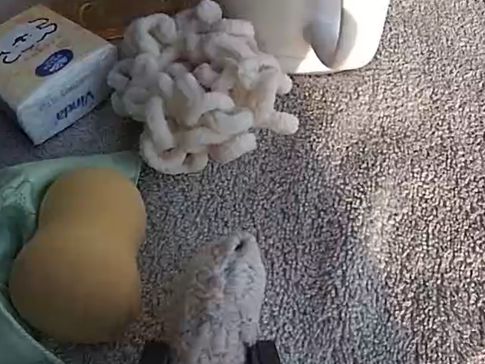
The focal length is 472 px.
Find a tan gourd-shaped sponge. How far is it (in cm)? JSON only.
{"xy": [84, 264], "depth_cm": 12.7}
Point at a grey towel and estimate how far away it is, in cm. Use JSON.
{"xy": [215, 341], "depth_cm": 10.7}
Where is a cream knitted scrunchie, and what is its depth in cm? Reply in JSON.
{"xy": [199, 88], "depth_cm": 15.5}
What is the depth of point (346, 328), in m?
0.142
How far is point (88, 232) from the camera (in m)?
0.131
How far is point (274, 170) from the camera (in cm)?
17.8
